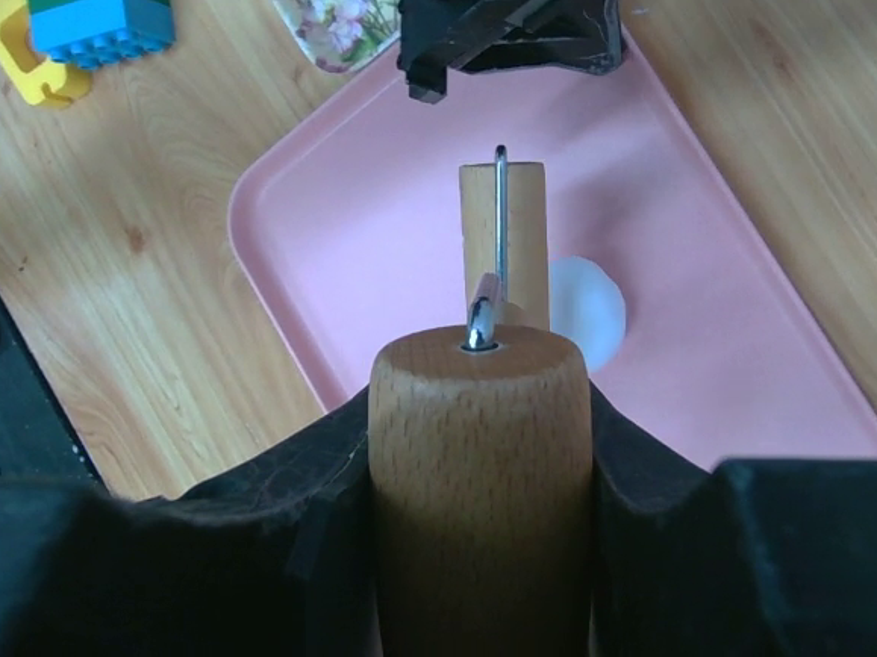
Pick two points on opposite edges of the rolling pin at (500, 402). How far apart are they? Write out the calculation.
Physical size: about 3.0 cm
Endpoints: (370, 409), (588, 399)
Size in pixels = sqrt((588 - 370)^2 + (409 - 399)^2) = 218 px
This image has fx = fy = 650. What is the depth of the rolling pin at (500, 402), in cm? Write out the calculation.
Depth = focal length * physical size / size in pixels = 650 * 3.0 / 218 = 8.9 cm
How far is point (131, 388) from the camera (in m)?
0.39
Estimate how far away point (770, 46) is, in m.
0.27
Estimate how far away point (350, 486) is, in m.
0.08
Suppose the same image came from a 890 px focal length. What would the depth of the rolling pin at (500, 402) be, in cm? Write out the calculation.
Depth = focal length * physical size / size in pixels = 890 * 3.0 / 218 = 12.2 cm
